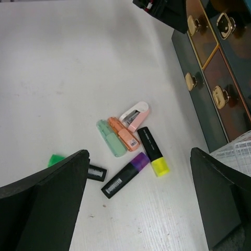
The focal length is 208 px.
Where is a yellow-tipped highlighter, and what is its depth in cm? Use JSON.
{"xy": [153, 151], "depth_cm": 40.8}
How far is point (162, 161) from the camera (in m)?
0.402
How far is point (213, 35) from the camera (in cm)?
36.1
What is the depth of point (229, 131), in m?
0.359
